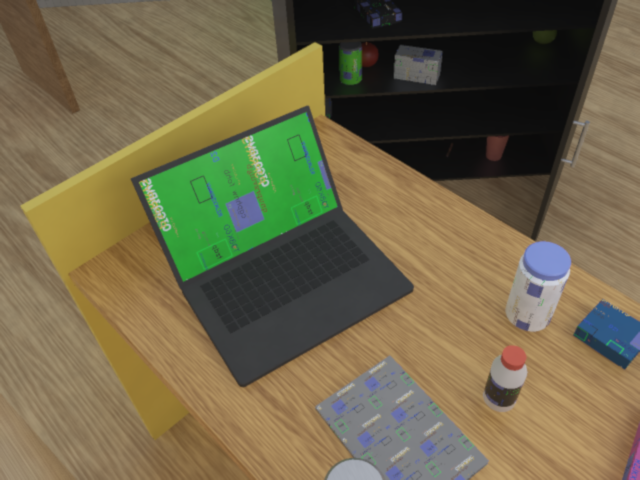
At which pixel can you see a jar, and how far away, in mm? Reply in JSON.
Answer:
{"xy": [538, 286], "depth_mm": 870}

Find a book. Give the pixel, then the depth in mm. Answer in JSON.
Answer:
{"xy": [399, 427], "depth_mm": 851}

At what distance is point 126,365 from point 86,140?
1326mm

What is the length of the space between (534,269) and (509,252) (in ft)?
0.672

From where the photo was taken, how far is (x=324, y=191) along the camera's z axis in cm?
110.6

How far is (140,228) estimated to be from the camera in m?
1.138

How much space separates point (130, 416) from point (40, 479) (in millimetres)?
862

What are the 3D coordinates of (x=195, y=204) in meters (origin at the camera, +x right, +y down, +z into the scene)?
(-0.201, -0.057, 1.008)

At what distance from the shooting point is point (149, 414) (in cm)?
148.0

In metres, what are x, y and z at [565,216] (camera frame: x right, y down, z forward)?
(0.789, -0.076, 2.004)

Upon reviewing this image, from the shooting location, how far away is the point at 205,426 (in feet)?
2.891

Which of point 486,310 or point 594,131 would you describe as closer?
point 486,310

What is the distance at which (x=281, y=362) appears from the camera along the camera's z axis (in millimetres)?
925

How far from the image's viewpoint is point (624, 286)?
181.0 centimetres

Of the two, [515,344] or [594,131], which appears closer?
[515,344]

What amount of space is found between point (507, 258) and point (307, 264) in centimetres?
33.8

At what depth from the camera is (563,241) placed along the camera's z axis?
6.345ft

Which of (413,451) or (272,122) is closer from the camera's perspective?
(413,451)

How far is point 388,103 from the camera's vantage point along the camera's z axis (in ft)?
6.988
